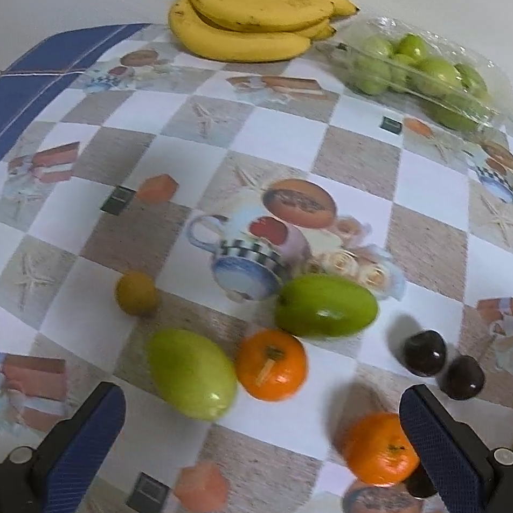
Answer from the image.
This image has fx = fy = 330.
- Someone wants to drag the green mango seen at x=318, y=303 to the green apple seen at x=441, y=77. Do they drag it right or left in the picture? Answer in JSON.
- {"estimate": "right"}
- Robot gripper fingers open to 0.7 inches: is the green mango narrow enough to fit between them? Answer in JSON.
- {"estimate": false}
- In the image, going from the green apple to the green mango, is the direction up or down? Answer in JSON.
- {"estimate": "down"}
